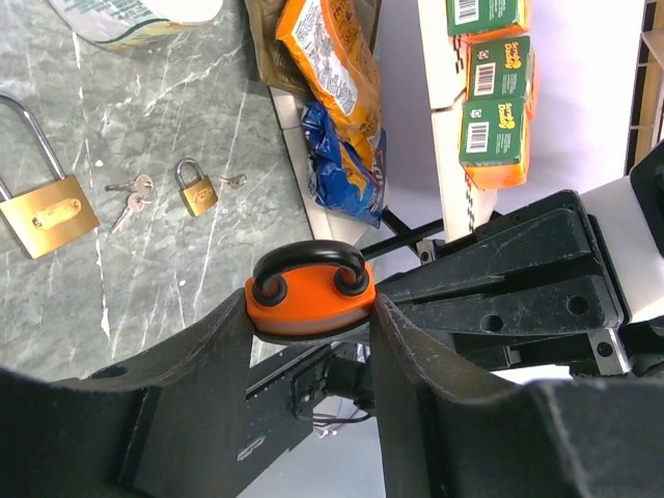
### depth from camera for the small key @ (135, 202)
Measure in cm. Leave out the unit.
37.2

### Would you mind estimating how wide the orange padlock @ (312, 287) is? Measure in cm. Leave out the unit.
4.2

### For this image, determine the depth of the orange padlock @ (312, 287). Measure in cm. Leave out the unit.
13.1

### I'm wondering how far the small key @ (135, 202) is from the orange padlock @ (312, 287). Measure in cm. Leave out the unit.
30.2

